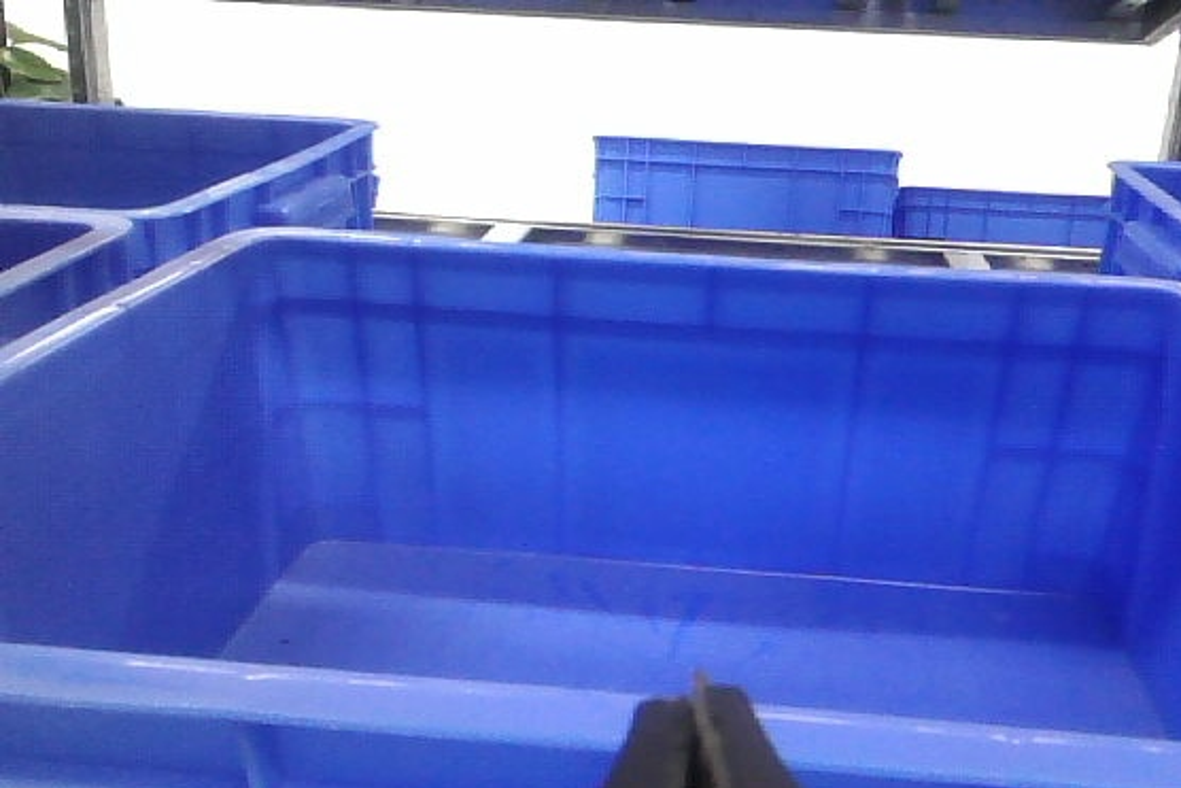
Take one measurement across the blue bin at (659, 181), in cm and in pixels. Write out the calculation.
Actual size ≈ 41.8 cm
Edges: (595, 178), (894, 195)
Size in pixels = √((894 - 595)² + (195 - 178)²) = 299 px
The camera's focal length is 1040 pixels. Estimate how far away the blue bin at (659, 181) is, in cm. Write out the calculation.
Distance = focal length · actual size / size in pixels = 1040 · 41.8 / 299 = 145.4 cm
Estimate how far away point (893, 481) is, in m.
0.498
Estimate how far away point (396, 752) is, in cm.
19.5
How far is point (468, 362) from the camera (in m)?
0.489
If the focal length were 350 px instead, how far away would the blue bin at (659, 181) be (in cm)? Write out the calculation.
Distance = focal length · actual size / size in pixels = 350 · 41.8 / 299 = 48.9 cm
